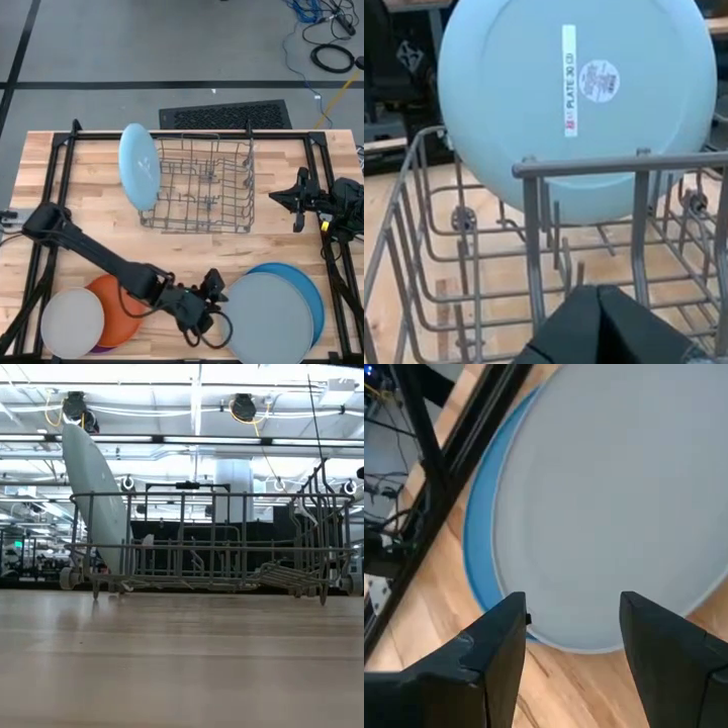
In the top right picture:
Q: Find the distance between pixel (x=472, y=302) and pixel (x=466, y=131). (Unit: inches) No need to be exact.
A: About 7 in.
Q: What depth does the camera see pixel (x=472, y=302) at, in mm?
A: The camera is 411 mm from pixel (x=472, y=302).
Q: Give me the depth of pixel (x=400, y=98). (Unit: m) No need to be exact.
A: 0.69 m, roughly.
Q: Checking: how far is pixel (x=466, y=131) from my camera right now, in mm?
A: Its depth is about 292 mm.
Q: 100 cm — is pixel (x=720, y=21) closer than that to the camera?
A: No.
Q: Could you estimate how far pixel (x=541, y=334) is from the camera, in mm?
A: Looks like 77 mm.
